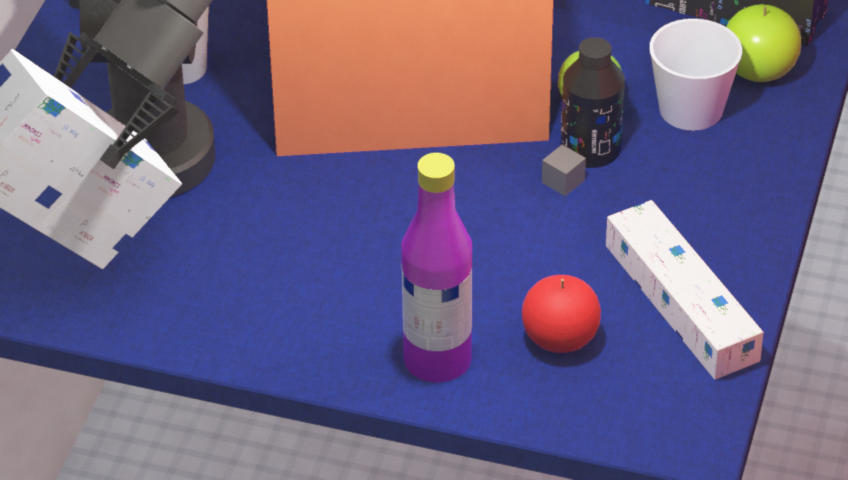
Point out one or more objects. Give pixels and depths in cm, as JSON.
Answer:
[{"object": "box", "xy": [684, 289], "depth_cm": 243.3}]

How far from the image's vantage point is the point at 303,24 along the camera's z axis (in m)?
2.509

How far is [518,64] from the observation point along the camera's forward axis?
8.407ft

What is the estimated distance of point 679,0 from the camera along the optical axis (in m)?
2.755

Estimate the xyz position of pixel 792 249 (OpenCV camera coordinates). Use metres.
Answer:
(0.338, 0.009, 2.523)

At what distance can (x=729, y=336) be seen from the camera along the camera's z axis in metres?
2.392

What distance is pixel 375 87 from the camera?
2.569 metres

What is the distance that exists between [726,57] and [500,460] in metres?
0.503

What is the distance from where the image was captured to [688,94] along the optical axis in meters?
2.598

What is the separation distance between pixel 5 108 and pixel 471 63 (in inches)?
24.48

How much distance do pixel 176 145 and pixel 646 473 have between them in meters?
0.562

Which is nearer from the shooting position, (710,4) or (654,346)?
(654,346)

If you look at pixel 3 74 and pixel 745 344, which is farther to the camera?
pixel 745 344

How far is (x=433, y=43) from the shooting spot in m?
2.537

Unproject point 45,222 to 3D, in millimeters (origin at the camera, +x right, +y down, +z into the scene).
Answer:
(-291, -13, 2112)

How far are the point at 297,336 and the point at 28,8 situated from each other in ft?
2.370

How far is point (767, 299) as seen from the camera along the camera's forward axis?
2.477 m

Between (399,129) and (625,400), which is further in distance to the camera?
(399,129)
